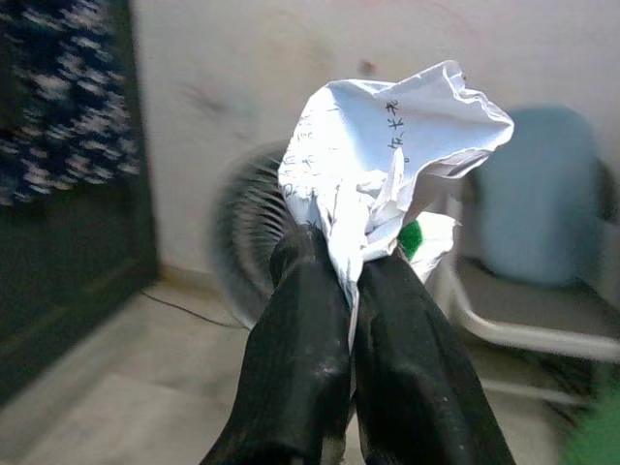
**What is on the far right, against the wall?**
A chair with a light blue back

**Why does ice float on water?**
Ice floats because it is less dense than liquid water.

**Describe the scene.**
Two black gripper fingers hold a crumpled white paper with dark handwriting. Behind it, out of focus, are a round fan, a pale scuffed wall and a chair with a light blue back. A dark door-like panel with blue and white patterned fabric stands on the left.

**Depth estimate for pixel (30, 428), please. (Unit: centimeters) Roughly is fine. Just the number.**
93

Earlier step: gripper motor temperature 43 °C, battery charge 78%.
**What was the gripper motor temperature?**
The gripper motor temperature was 43 °C.

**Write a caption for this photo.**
A black gripper holds a crumpled sheet of white paper with writing on it in a room with a blurry background.

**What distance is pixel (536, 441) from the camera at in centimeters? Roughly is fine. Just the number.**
97

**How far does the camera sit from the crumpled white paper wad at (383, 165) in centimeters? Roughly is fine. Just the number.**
10

